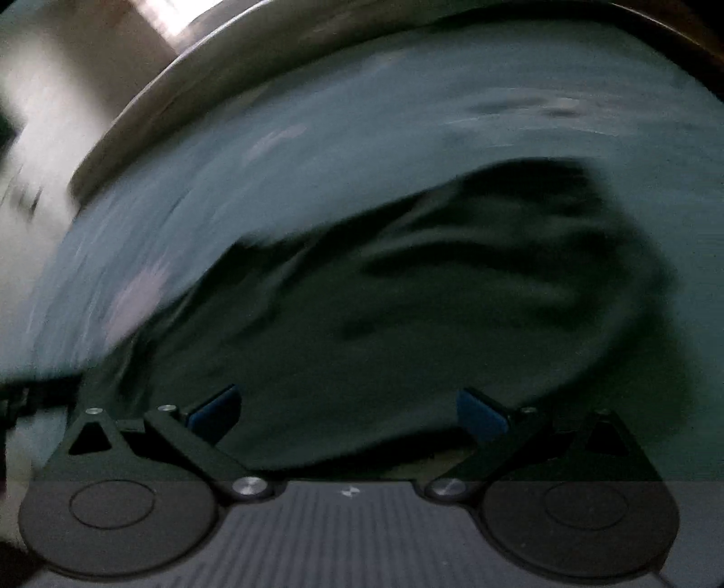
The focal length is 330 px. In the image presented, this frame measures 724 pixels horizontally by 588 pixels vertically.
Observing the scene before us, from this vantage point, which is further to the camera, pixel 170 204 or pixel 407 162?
pixel 170 204

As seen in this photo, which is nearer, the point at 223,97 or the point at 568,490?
the point at 568,490

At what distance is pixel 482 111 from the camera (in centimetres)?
25.1

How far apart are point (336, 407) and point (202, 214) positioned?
0.36 m

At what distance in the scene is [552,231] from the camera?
0.16 metres

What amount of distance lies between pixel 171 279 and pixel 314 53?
686 mm

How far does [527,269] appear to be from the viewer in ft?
0.54

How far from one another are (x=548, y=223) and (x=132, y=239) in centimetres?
69.9

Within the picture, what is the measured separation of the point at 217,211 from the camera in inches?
15.88

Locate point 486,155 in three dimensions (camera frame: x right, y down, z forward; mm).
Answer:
(104, -118, 223)

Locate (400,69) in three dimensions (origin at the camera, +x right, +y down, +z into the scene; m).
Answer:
(0.069, -0.327, 0.369)

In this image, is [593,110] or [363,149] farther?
[363,149]

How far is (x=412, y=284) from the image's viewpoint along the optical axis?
0.20 m

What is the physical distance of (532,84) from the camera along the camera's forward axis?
239 millimetres

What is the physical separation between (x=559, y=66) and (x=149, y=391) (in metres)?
0.54

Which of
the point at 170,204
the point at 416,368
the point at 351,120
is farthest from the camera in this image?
the point at 170,204

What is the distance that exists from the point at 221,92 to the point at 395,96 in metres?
0.72

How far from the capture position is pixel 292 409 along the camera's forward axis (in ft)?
0.66

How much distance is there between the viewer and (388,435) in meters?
0.16

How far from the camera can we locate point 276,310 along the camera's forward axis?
0.800 feet

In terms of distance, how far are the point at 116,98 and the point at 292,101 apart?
2.68 meters

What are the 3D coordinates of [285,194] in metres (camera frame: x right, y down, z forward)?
(-0.066, -0.120, 0.332)

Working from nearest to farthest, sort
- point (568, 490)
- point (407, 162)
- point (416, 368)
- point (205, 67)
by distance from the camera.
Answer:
1. point (568, 490)
2. point (416, 368)
3. point (407, 162)
4. point (205, 67)
